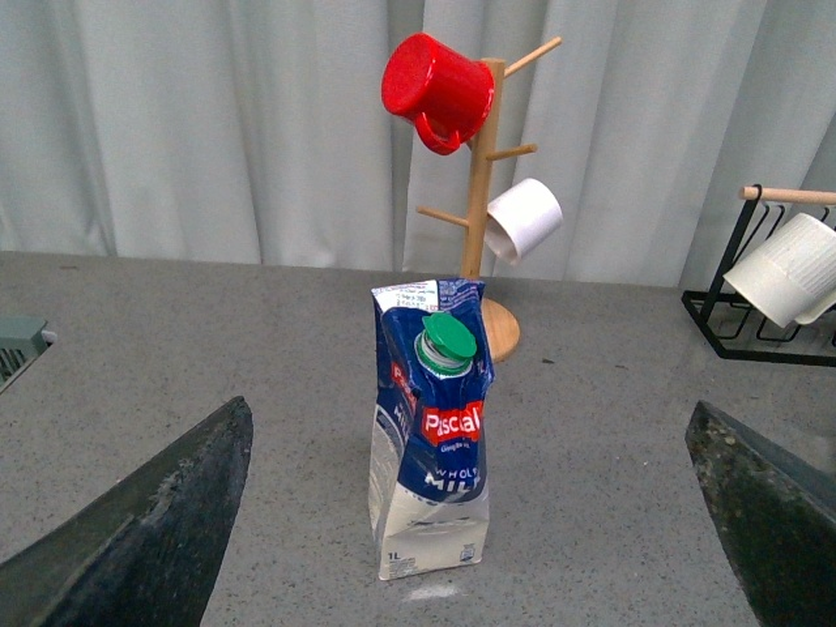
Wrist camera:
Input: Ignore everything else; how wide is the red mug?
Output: 0.091 m
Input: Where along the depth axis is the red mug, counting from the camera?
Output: 0.403 m
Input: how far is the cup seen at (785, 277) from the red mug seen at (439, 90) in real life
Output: 0.405 m
